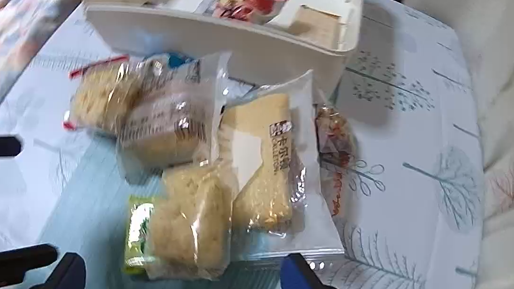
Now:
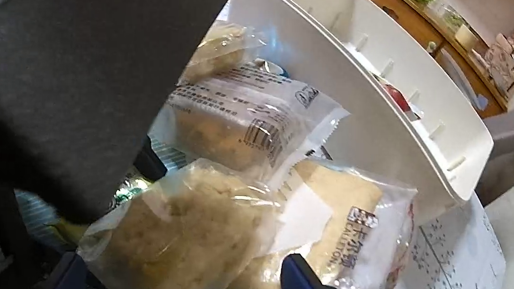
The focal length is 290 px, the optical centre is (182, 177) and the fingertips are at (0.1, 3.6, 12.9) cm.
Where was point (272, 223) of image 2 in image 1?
[229, 174]
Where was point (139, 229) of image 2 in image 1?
[166, 238]
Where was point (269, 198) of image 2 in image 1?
[214, 168]
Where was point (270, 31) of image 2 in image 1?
[139, 33]
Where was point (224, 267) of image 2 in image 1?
[222, 220]
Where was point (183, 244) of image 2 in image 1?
[191, 229]
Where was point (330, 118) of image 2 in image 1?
[220, 72]
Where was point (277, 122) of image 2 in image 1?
[188, 112]
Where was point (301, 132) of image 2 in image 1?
[208, 101]
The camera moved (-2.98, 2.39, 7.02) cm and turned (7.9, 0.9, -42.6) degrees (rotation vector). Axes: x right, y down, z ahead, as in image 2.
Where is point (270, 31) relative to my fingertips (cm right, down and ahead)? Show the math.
In image 1: (139, 33)
Lens distortion: too large to triangulate
Depth ≈ 24.7 cm
Right of the camera ≈ 8.5 cm
Down from the camera ≈ -14.2 cm
Offset = (right, down, depth) − fingertips = (8.5, -14.2, 24.7) − (0.1, 3.6, 12.9) = (8.4, -17.8, 11.8) cm
Is that point where the fingertips would close? no
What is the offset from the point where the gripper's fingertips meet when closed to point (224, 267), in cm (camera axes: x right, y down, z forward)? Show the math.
In image 1: (222, 220)
Lens distortion: small
Corrected for the turn = (222, 220) rotated by (-7.9, -0.9, 42.6) degrees = (164, 273)
Shift in x = 164 − 224 = -60 px
Pixels from centre = 164 − 182 = -18 px
Depth = (focal length × move right − pixels from centre × move ahead) / shift = (290 × (-2.98) − (-18) × 7.02) / (-60) = (-864.2 − (-126.36)) / (-60) = -737.84 / (-60) = 12.3 cm
Right of the camera ≈ 1.8 cm
Down from the camera ≈ 4.0 cm
Offset = (right, down, depth) − fingertips = (1.8, 4.0, 12.3) − (0.1, 3.6, 12.9) = (1.7, 0.4, -0.6) cm
Is that point where the fingertips would close? yes
